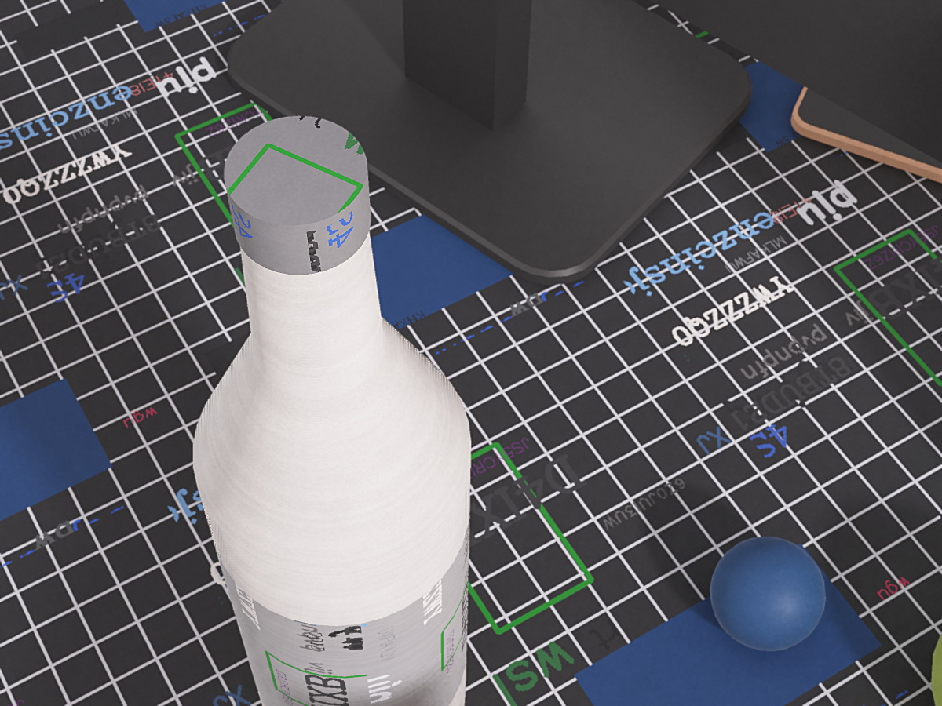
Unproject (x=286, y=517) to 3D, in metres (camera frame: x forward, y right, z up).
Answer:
(0.380, -0.047, -0.042)

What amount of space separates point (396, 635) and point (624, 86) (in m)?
0.371

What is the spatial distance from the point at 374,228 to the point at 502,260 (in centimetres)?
6.2

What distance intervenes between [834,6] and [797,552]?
20.3 centimetres

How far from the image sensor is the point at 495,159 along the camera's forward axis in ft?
2.286

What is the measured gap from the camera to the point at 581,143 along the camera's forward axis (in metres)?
0.703

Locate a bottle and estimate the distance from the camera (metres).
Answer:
(332, 449), 0.367 metres

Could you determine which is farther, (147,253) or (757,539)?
(147,253)

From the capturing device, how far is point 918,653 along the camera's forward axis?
57.5 centimetres

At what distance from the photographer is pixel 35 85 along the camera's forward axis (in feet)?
2.405

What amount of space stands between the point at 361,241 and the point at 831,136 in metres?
0.442

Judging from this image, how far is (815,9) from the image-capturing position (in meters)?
0.559

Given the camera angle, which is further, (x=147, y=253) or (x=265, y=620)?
(x=147, y=253)

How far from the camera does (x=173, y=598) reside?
58.4 centimetres

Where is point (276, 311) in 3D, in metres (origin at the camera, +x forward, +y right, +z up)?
(0.333, -0.043, 0.009)

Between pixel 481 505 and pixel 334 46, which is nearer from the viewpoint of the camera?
pixel 481 505

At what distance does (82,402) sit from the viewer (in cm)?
63.3

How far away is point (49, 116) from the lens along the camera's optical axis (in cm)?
72.2
